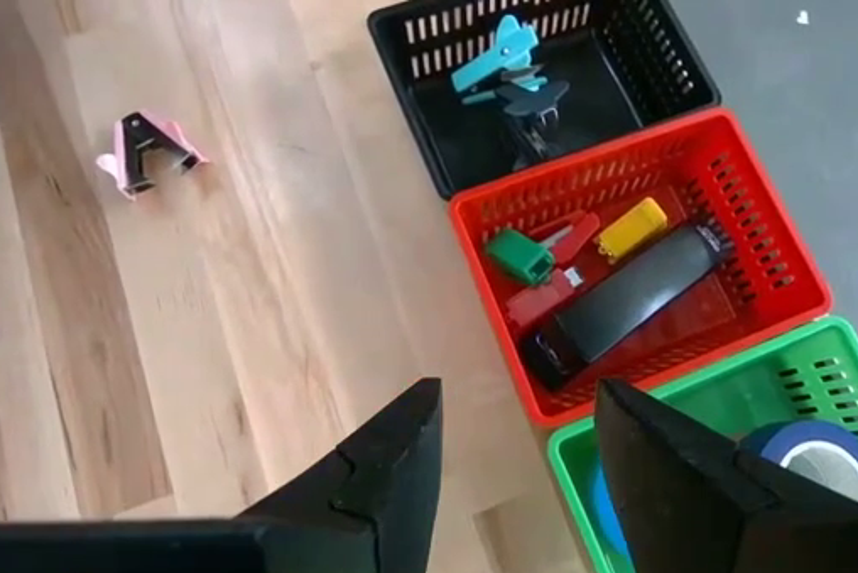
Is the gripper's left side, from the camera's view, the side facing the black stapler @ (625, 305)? No.
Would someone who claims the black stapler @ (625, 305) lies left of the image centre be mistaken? Yes.
